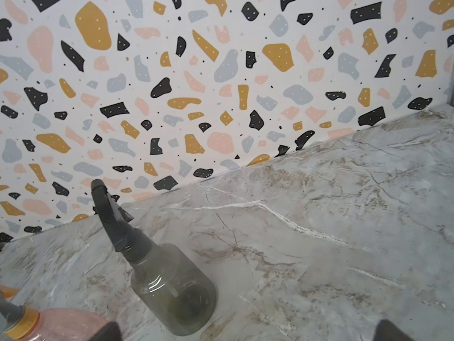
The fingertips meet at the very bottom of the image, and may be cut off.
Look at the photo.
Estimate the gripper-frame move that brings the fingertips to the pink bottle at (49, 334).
left: 23.9 centimetres, then down: 19.7 centimetres, then forward: 13.9 centimetres
